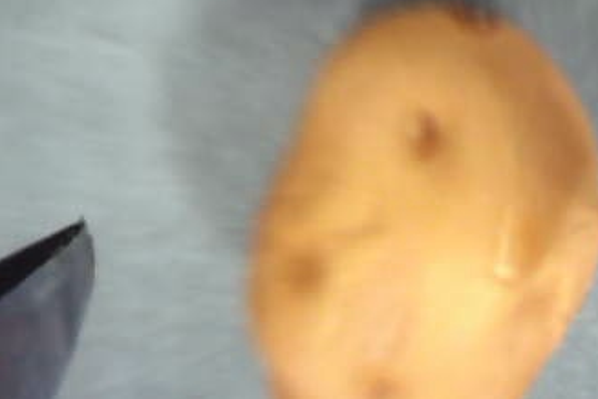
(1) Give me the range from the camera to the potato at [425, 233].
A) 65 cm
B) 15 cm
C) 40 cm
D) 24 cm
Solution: B
